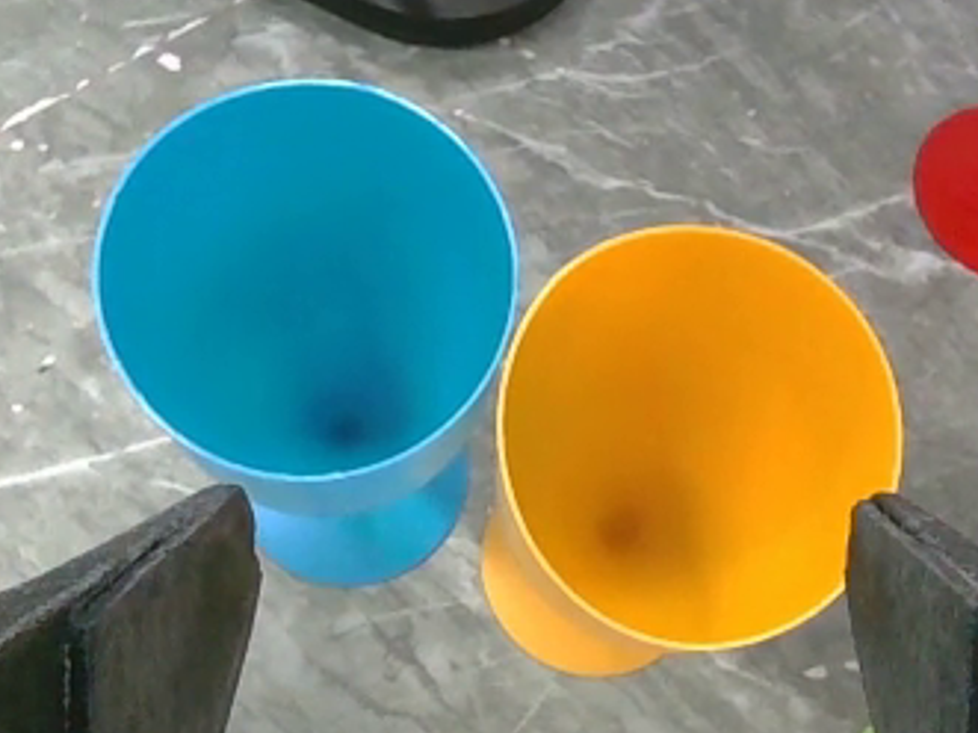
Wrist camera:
Question: Suppose the blue cup at (308, 270) got nudged directly away from the orange cup at (701, 409). Would it move to the right or left in the image?
1. right 2. left
Answer: 2

Question: Does the orange cup at (701, 409) lie within pixel columns width / 2 to width?
1. yes 2. no
Answer: 1

